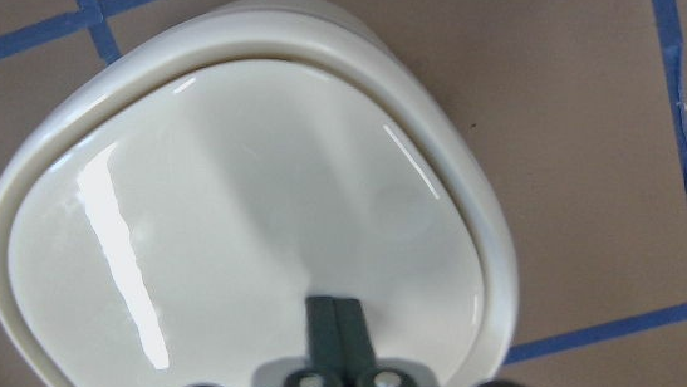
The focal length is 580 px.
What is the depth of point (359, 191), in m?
0.146
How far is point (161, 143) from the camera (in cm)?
14.5
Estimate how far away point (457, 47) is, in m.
0.260
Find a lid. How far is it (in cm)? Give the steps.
Location: (254, 186)
Opposite edges: (8, 259), (457, 210)
Span in the image = √((457 - 8)² + (259 - 210)²) = 452 px
True span ≈ 12.0 cm
Distance = focal length × true span / span in the image = 580 × 12.0 / 452 = 15.4 cm
